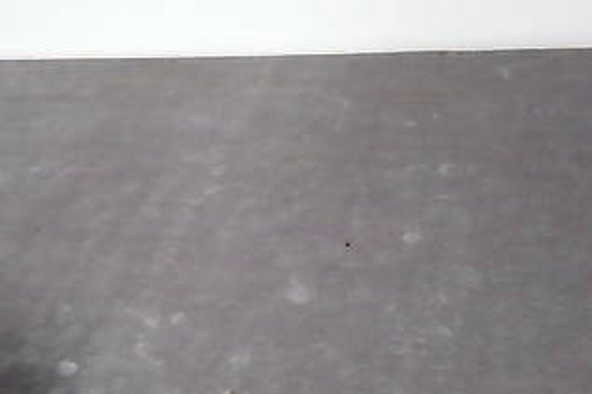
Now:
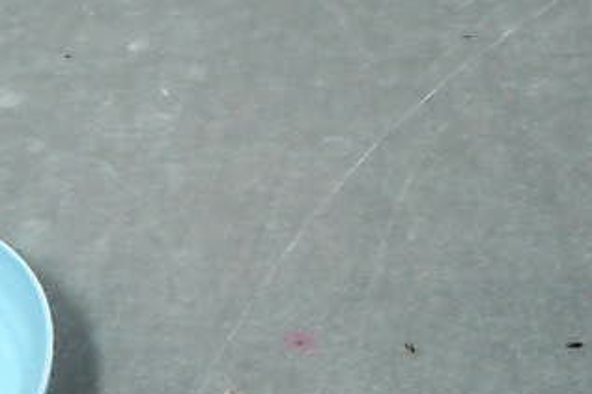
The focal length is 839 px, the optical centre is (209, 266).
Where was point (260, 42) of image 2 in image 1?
[532, 244]
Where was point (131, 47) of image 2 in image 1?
[406, 238]
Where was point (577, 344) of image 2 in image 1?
out of view
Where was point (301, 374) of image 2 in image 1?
out of view
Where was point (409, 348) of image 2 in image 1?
out of view
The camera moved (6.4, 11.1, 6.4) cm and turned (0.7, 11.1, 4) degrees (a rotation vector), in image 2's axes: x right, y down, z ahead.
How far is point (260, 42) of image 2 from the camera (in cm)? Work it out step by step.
Same point in image 1: (532, 244)
Lens distortion: small
Without the rotation = (532, 244) rotated by (-0.7, -11.1, -4) degrees = (355, 239)
Parallax in y = 239 - 42 = 197 px
Pixels from centre = 239 - 266 = -27 px
Depth = (focal length * move down - pixels from centre * move ahead) / parallax = (839 * 11.1 - (-27) * 6.4) / 197 = (9312.9 - (-172.8)) / 197 = 9485.7 / 197 = 48.2 cm
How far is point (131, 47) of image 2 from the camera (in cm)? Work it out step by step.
Same point in image 1: (406, 238)
Lens distortion: small
Without the rotation = (406, 238) rotated by (-0.7, -11.1, -4) degrees = (238, 241)
Parallax in y = 241 - 47 = 194 px
Pixels from centre = 241 - 266 = -25 px
Depth = (focal length * move down - pixels from centre * move ahead) / parallax = (839 * 11.1 - (-25) * 6.4) / 194 = (9312.9 - (-160)) / 194 = 9472.9 / 194 = 48.8 cm
